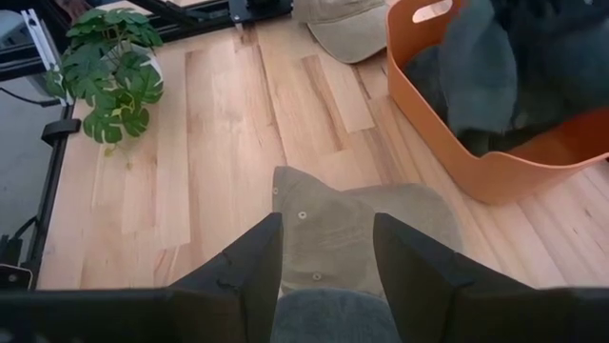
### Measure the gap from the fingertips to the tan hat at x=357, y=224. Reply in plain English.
The distance from the fingertips to the tan hat at x=357, y=224 is 20.8 centimeters.

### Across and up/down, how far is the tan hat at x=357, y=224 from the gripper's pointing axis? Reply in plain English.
Aligning the claw with the tan hat at x=357, y=224 in the gripper frame takes 4.4 centimeters to the right and 10.1 centimeters down.

